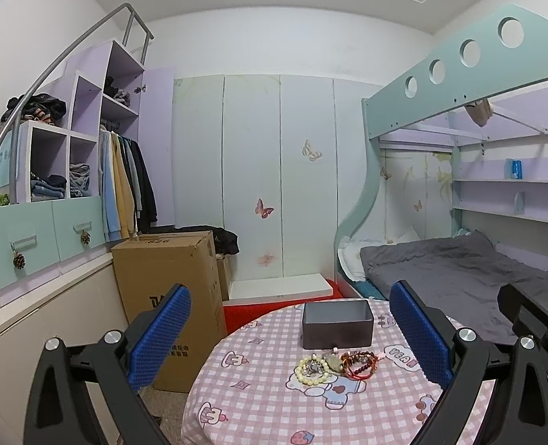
Of pixel [303, 19] and the grey box near [338, 323], the lower depth value goes to the grey box near [338, 323].
Pixel [424, 407] appears at a camera distance of 0.24 meters.
Between pixel [361, 120] and pixel [438, 258], the one lying at greater depth is pixel [361, 120].
The range from the camera to pixel [272, 65] is 1.54 meters.
Seen from the camera, pixel [361, 144] lies at a depth of 1.65 meters.
Pixel [345, 246] lies at roughly 1.68 meters from the camera.
